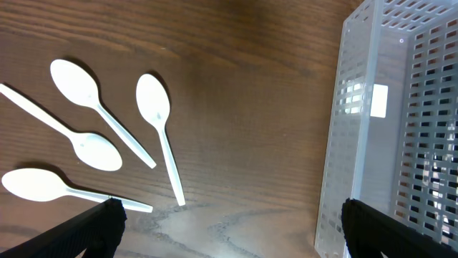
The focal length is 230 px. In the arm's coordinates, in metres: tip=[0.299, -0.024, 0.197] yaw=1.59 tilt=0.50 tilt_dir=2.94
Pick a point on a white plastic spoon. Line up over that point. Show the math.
White plastic spoon: pixel (75, 83)
Spot straight below the gripper: (210, 160)
Offset right in the image ≈ -0.164 m
Offset up in the image ≈ 0.093 m
Image right, in the arm's axes = (cos(yaw), sin(yaw)) = (cos(1.59), sin(1.59)) = (-0.019, 1.000)
Image up, in the arm's axes = (-sin(yaw), cos(yaw)) = (-1.000, -0.019)
Move = offset right × image right + offset up × image up = -0.164 × (-0.019, 1.000) + 0.093 × (-1.000, -0.019) = (-0.090, -0.166) m
Goal = tip + move = (0.299, -0.024) + (-0.090, -0.166) = (0.209, -0.190) m
Length of the move = √((-0.090)² + (-0.166)²) = 0.189 m
Lined up to begin with (within 0.02 m)? 0.189 ≥ 0.02, so no
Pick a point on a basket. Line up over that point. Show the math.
Basket: pixel (391, 162)
Spot straight below the gripper: (210, 160)
Offset right in the image ≈ 0.255 m
Offset up in the image ≈ -0.005 m
Image right, in the arm's axes = (cos(yaw), sin(yaw)) = (cos(1.59), sin(1.59)) = (-0.019, 1.000)
Image up, in the arm's axes = (-sin(yaw), cos(yaw)) = (-1.000, -0.019)
Move = offset right × image right + offset up × image up = 0.255 × (-0.019, 1.000) + (-0.005) × (-1.000, -0.019) = (0.000, 0.255) m
Goal = tip + move = (0.299, -0.024) + (0.000, 0.255) = (0.299, 0.231) m
Length of the move = √(0.000² + 0.255²) = 0.255 m
Lined up to begin with (within 0.02 m)? 0.255 ≥ 0.02, so no
